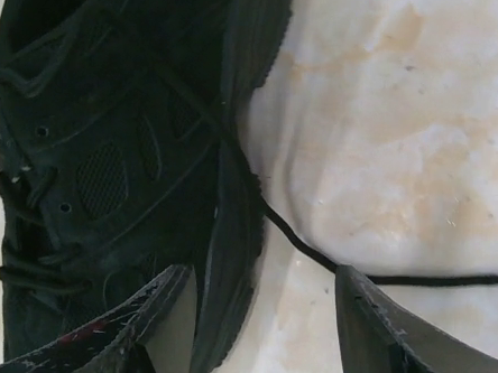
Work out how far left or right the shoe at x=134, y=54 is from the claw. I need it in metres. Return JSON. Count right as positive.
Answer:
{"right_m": -0.044}
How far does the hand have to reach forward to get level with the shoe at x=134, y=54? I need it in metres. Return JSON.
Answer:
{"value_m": 0.067}
